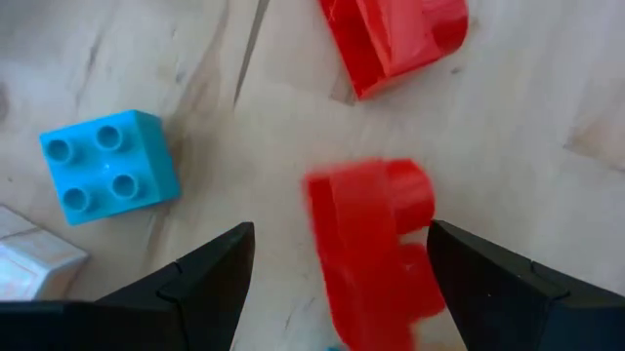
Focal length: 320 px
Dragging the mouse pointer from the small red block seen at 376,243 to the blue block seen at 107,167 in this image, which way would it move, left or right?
left
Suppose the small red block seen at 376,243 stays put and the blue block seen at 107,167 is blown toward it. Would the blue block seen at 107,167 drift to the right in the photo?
yes
